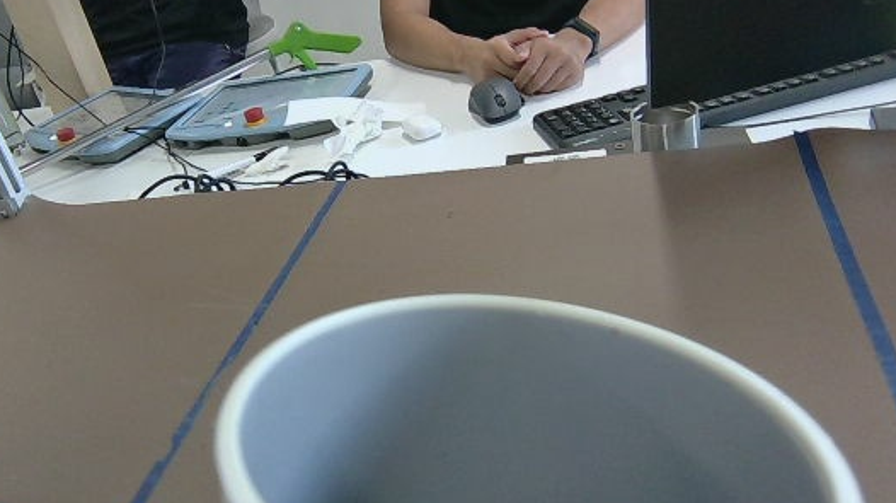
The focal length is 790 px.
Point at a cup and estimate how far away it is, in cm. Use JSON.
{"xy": [537, 457], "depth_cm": 12.7}
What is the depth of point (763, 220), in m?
0.554
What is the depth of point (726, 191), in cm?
59.7
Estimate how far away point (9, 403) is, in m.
0.562
